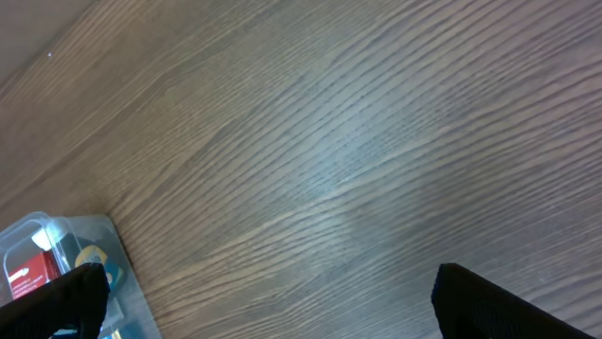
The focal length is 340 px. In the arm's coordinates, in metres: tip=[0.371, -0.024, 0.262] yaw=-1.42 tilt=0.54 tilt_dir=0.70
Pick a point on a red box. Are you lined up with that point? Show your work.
Red box: pixel (39, 270)
Going straight down, the gripper lands at: (346, 196)
Offset right in the picture ≈ -0.336 m
Offset up in the picture ≈ -0.089 m
Picture right, in the arm's axes = (cos(yaw), sin(yaw)) = (cos(-1.42), sin(-1.42)) = (0.150, -0.989)
Picture up, in the arm's axes = (-sin(yaw), cos(yaw)) = (0.989, 0.150)
Move = offset right × picture right + offset up × picture up = -0.336 × (0.150, -0.989) + (-0.089) × (0.989, 0.150) = (-0.138, 0.319) m
Goal = tip + move = (0.371, -0.024) + (-0.138, 0.319) = (0.233, 0.295) m
Distance to move = √((-0.138)² + 0.319²) = 0.348 m
Lined up (within 0.02 m)? 0.348 ≥ 0.02, so no
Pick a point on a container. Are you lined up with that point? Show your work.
Container: pixel (58, 235)
Going straight down, the gripper lands at: (346, 196)
Offset right in the picture ≈ -0.300 m
Offset up in the picture ≈ -0.044 m
Picture right, in the arm's axes = (cos(yaw), sin(yaw)) = (cos(-1.42), sin(-1.42)) = (0.150, -0.989)
Picture up, in the arm's axes = (-sin(yaw), cos(yaw)) = (0.989, 0.150)
Move = offset right × picture right + offset up × picture up = -0.300 × (0.150, -0.989) + (-0.044) × (0.989, 0.150) = (-0.089, 0.290) m
Goal = tip + move = (0.371, -0.024) + (-0.089, 0.290) = (0.282, 0.266) m
Distance to move = √((-0.089)² + 0.290²) = 0.303 m
Lined up (within 0.02 m)? 0.303 ≥ 0.02, so no
